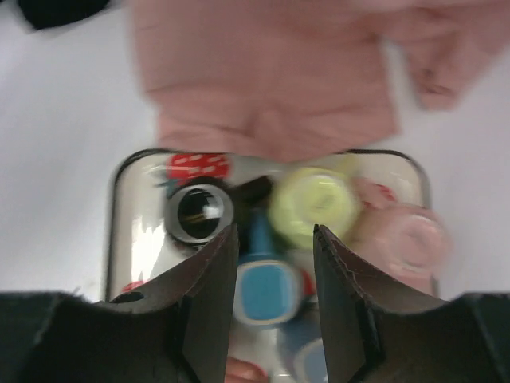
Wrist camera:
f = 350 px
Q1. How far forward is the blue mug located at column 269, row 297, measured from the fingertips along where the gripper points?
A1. 3 centimetres along the approach axis.

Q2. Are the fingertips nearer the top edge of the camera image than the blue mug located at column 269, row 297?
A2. Yes.

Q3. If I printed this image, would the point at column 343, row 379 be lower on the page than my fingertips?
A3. Yes.

